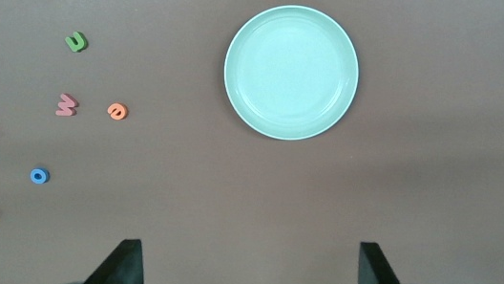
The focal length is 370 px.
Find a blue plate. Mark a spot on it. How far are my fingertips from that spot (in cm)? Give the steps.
Where the fingertips would meet: at (253, 250), depth ≈ 16.4 cm
Blue plate: at (291, 64), depth ≈ 55.9 cm
Forward = object depth - fingertip depth = 55.9 - 16.4 = 39.5 cm
Right of the fingertips ≈ 3.1 cm
Down from the fingertips ≈ -13.8 cm
Straight-line distance = √(forward² + right² + down²) = √(39.5² + 3.1² + (-13.8)²) = 42.0 cm
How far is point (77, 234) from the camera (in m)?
0.620
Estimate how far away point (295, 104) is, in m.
0.571
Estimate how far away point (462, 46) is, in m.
0.564
